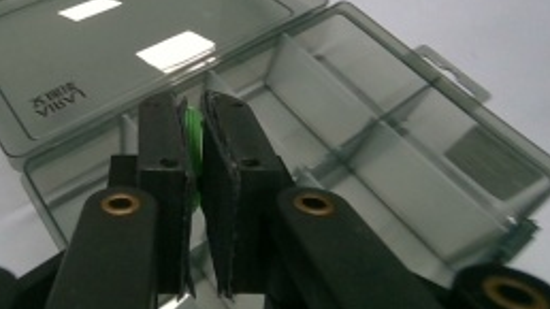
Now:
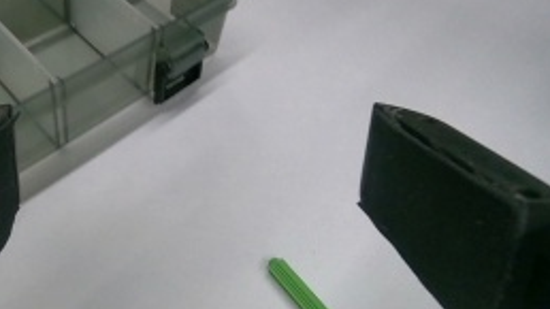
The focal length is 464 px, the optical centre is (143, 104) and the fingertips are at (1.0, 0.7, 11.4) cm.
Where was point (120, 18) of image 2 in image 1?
[449, 201]
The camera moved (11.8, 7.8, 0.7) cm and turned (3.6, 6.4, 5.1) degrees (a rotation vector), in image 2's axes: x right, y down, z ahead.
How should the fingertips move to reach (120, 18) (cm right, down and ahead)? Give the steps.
In image 1: (449, 201)
Lens distortion: small
Without the rotation = (449, 201) rotated by (-3.6, -6.4, -5.1) degrees = (391, 200)
Disparity in x = 391 − 120 = 271 px
Pixels from centre = 391 − 143 = 248 px
Depth = (focal length × move right − pixels from centre × move ahead) ÷ disparity = (464 × 11.8 − 248 × 0.7) ÷ 271 = (5475.2 − 173.6) ÷ 271 = 5301.6 ÷ 271 = 19.6 cm
Right of the camera = (x − centre x) × depth ÷ focal length = (120 − 143) × 19.6 ÷ 464 = -1.0 cm
Down from the camera = (y − centre y) × depth ÷ focal length = (18 − 104) × 19.6 ÷ 464 = -3.6 cm
Offset = (right, down, depth) − fingertips = (-1.0, -3.6, 19.6) − (1.0, 0.7, 11.4) = (-2.0, -4.3, 8.2) cm
Between the fingers? no
